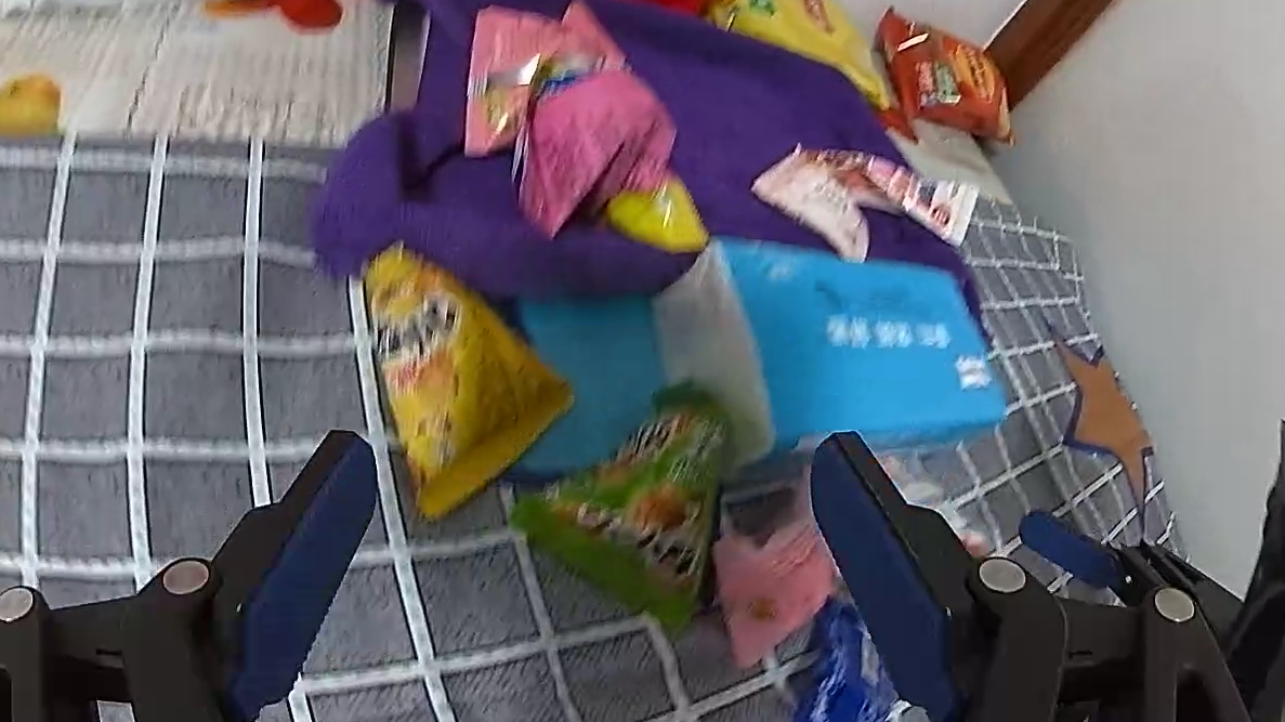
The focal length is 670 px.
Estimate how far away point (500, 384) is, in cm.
21.0
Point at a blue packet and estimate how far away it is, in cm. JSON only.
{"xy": [844, 706], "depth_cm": 18.8}
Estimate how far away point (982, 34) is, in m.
0.655
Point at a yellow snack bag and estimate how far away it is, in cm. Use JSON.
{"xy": [472, 398], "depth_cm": 20.3}
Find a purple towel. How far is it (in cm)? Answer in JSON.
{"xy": [743, 100], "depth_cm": 44.0}
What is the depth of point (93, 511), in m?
0.155
